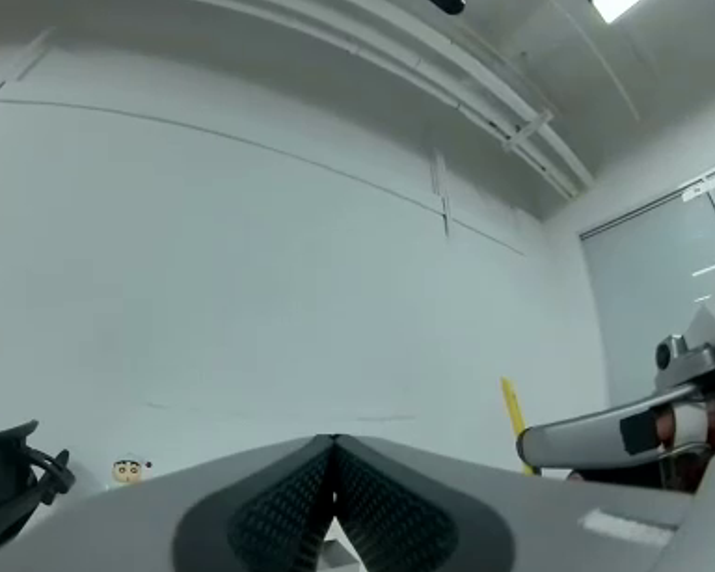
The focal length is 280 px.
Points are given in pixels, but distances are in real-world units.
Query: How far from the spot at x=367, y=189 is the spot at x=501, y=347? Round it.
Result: 1.1 m
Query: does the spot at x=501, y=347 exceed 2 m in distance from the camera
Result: Nope
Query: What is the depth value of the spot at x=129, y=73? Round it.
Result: 0.9 m
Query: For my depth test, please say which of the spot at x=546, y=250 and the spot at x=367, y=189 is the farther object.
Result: The spot at x=546, y=250
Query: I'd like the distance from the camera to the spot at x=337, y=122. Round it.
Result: 1.5 m
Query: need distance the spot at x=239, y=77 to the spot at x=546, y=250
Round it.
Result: 2.6 m
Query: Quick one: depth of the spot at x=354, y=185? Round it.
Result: 1.3 m
